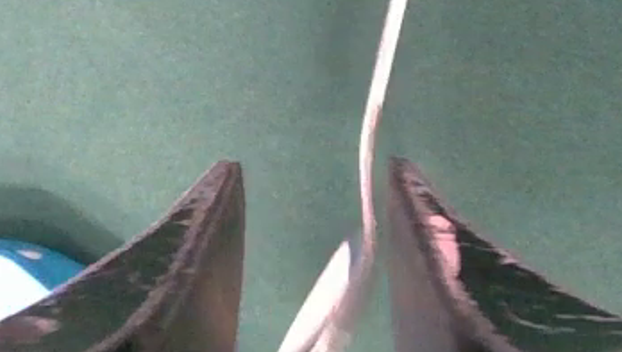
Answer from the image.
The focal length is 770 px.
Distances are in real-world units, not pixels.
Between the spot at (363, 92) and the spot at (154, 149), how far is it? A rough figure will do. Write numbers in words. three inches
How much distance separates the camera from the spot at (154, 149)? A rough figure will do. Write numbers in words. eight inches
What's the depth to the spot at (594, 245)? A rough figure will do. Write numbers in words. six inches
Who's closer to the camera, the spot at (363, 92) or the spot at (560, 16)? the spot at (560, 16)
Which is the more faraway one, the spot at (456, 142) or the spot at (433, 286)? the spot at (456, 142)
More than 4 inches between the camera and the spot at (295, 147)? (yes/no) yes
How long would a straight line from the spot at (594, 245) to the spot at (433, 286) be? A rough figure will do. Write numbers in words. three inches
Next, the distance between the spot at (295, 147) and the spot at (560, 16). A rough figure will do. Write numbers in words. three inches
